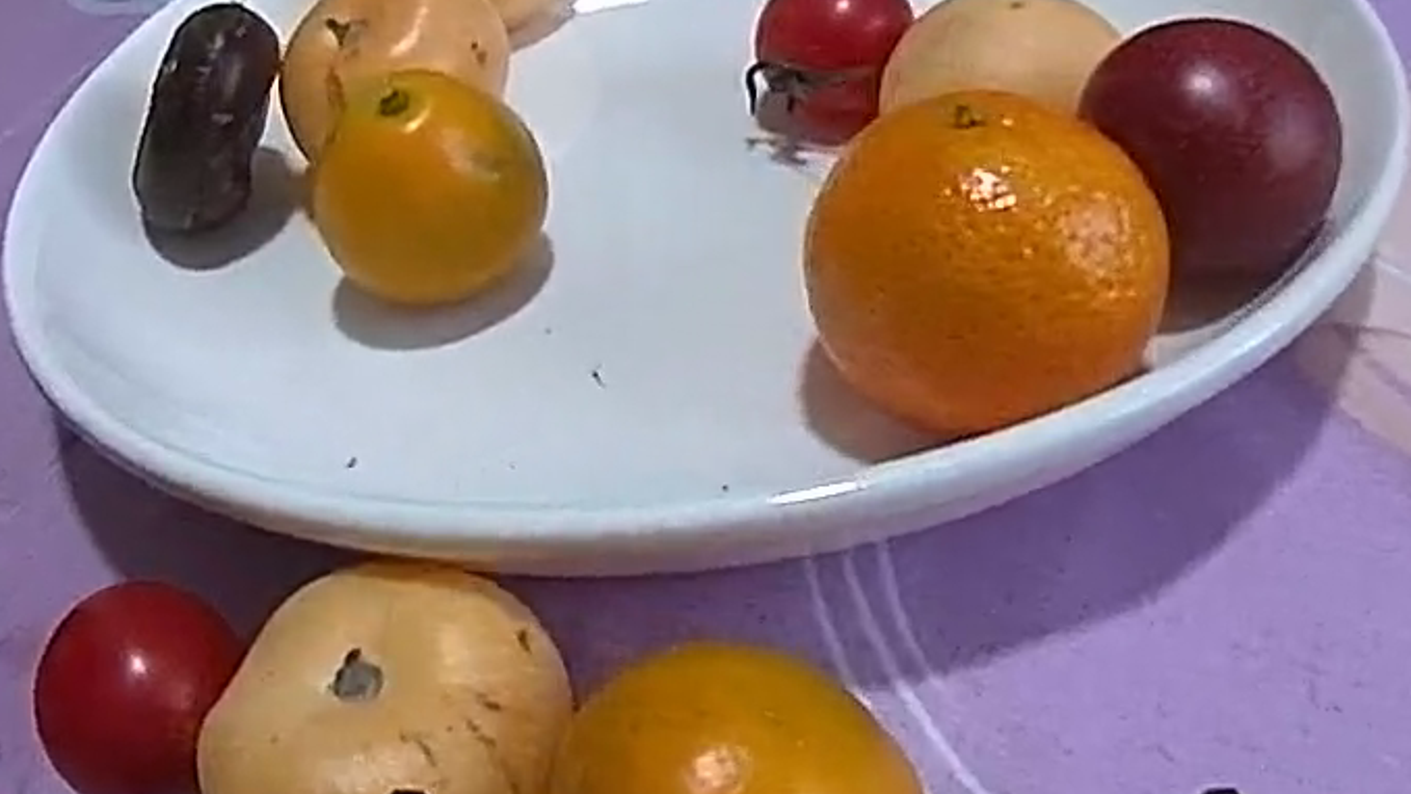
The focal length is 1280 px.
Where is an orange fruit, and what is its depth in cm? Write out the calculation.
Position in the image: (986, 246)
Endpoints: (811, 310), (1157, 204)
Span in pixels = sqrt((1157 - 811)^2 + (310 - 204)^2) = 362 px
True span ≈ 4.7 cm
Depth = focal length * true span / span in pixels = 1280 * 4.7 / 362 = 16.6 cm
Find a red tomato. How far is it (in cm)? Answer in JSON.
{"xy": [142, 659], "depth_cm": 13.9}
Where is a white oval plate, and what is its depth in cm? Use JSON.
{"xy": [639, 406], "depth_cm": 18.8}
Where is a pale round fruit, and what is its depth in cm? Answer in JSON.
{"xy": [986, 40], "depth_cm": 19.9}
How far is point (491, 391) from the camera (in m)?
0.193
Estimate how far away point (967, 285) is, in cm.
15.4
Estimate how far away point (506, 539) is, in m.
0.134
